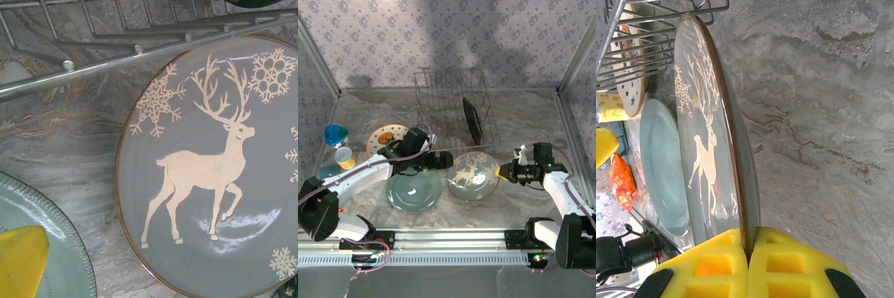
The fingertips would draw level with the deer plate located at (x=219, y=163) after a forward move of eleven centimetres.
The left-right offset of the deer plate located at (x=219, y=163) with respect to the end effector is four centimetres right.
